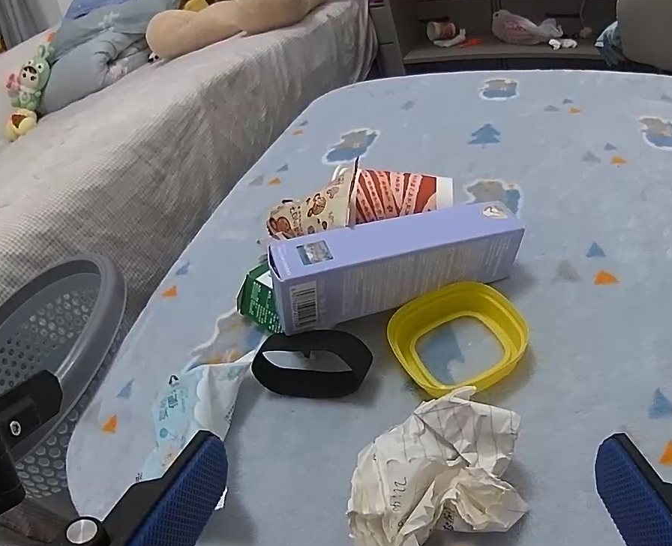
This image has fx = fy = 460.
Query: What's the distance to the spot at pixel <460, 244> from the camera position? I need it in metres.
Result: 0.253
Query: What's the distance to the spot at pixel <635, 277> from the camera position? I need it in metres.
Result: 0.256
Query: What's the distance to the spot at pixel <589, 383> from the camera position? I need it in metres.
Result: 0.212
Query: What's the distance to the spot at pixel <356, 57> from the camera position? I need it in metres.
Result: 1.422
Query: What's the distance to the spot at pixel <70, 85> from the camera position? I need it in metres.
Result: 1.471
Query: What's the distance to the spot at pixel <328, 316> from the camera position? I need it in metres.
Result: 0.255
